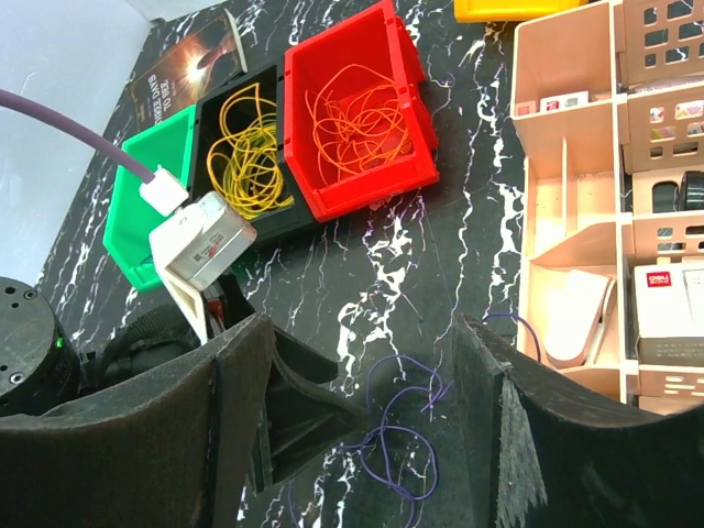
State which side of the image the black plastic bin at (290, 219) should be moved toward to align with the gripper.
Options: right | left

right

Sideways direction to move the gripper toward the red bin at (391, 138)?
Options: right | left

right

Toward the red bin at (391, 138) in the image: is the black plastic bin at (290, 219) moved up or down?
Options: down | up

up

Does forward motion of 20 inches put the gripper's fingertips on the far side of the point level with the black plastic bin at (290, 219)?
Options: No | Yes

Yes

